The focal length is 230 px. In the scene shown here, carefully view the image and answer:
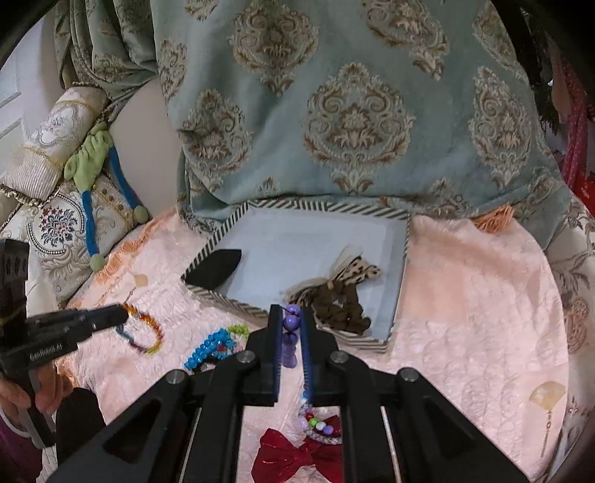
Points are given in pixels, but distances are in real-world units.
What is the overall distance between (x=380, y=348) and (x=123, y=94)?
42.67 inches

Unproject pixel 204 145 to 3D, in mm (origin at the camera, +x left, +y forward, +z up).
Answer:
(192, 458, 249)

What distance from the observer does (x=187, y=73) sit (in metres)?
0.343

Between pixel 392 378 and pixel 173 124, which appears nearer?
pixel 392 378

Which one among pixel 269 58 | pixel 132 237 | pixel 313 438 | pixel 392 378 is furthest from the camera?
pixel 132 237

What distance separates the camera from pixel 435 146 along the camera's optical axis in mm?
300

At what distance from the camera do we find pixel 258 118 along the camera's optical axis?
41.4cm

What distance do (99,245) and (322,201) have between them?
31.34 inches

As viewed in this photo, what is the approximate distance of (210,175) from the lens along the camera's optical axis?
473mm

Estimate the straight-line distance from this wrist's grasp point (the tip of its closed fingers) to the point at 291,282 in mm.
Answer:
203

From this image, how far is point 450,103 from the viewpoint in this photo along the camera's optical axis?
0.246 m

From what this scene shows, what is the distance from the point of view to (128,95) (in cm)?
53.9

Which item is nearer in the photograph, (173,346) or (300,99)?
(173,346)

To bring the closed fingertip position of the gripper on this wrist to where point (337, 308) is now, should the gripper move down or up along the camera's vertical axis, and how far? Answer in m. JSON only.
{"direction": "down", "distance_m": 0.028}

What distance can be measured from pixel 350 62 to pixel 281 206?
1.093ft

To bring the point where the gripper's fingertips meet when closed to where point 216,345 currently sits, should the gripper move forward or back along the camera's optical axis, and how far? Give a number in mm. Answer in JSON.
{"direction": "forward", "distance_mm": 135}

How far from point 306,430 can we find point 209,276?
25.5cm

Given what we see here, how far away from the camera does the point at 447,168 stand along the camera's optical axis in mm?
305

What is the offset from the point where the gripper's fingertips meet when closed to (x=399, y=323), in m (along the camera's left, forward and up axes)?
(-0.133, 0.110, -0.047)

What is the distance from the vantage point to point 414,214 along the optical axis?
0.321 m

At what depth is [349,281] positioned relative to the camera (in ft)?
0.938

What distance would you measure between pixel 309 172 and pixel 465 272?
31.6cm

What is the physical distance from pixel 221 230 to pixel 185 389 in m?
0.393

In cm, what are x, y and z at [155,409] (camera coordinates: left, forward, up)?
(4.2, 5.0, -4.9)

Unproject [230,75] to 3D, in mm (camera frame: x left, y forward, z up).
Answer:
(119, 355, 371)

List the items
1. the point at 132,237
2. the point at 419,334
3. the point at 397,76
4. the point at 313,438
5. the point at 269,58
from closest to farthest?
the point at 313,438, the point at 419,334, the point at 397,76, the point at 269,58, the point at 132,237

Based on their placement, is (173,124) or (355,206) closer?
(355,206)
